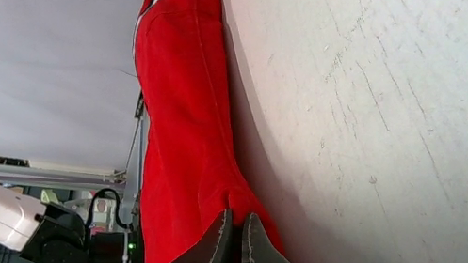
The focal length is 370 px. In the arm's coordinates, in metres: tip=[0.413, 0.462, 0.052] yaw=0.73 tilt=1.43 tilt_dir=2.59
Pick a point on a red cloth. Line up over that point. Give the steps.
Red cloth: pixel (193, 75)
Where the gripper would land: (295, 227)
Gap right in the picture ≈ -0.077 m
Gap up in the picture ≈ 0.118 m
Picture right, in the arm's axes = (cos(yaw), sin(yaw)) = (cos(0.73), sin(0.73)) = (0.745, 0.667)
Picture up, in the arm's axes = (-sin(yaw), cos(yaw)) = (-0.667, 0.745)
Move = gap right × picture right + gap up × picture up = -0.077 × (0.745, 0.667) + 0.118 × (-0.667, 0.745) = (-0.136, 0.037) m
New position = tip + move = (0.413, 0.462) + (-0.136, 0.037) = (0.277, 0.499) m
Length of the move = √((-0.136)² + 0.037²) = 0.141 m
Lined up to begin with (within 0.02 m)? 0.141 ≥ 0.02, so no
